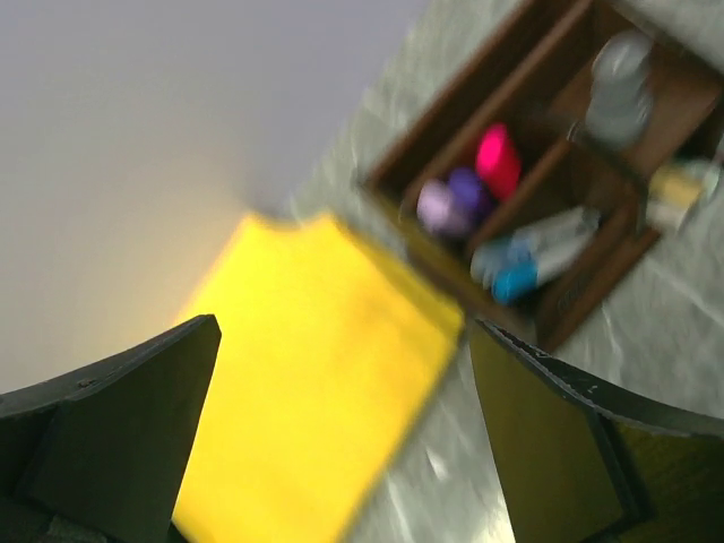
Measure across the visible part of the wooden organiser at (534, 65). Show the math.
Actual size ≈ 17.7 cm
Edge pixels: (458, 74), (652, 245)
Apparent size = √((652 − 458)² + (245 − 74)²) = 259 px
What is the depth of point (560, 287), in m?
0.281
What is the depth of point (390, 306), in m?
0.351
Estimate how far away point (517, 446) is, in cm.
10.4
